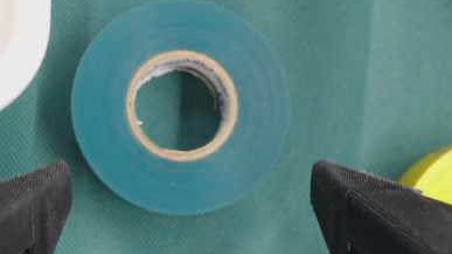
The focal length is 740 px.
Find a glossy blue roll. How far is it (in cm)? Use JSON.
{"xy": [162, 185], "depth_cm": 24.3}
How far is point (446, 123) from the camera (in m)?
0.274
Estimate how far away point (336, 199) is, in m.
0.145
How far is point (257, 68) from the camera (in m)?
0.250
